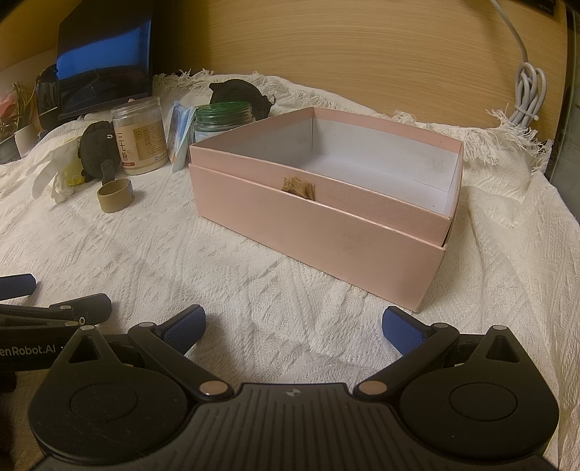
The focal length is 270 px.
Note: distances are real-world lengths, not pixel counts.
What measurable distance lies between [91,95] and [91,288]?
0.595 meters

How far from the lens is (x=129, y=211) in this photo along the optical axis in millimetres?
225

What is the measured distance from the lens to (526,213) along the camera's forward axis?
0.664 feet

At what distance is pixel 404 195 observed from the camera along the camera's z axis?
252 mm

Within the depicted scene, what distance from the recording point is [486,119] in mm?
240

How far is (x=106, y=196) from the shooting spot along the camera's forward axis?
8.50 inches

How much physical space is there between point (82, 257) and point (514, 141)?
0.440 meters

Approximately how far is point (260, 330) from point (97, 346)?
0.275 ft

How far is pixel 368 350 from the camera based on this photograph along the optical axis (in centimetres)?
12.2

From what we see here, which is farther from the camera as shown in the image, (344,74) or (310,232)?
(344,74)

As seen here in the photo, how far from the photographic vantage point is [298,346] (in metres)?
0.125

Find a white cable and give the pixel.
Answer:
(526, 91)

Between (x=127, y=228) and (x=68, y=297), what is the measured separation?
0.275 feet

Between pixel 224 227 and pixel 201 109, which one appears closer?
pixel 224 227

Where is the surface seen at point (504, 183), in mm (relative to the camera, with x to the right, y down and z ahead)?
(247, -77, 241)

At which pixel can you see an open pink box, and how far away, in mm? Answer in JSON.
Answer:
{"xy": [326, 203], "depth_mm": 135}

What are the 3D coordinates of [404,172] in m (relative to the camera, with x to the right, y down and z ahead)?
(0.122, -0.084, 0.275)

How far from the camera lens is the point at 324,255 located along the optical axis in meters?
0.154

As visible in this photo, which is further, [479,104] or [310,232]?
[479,104]
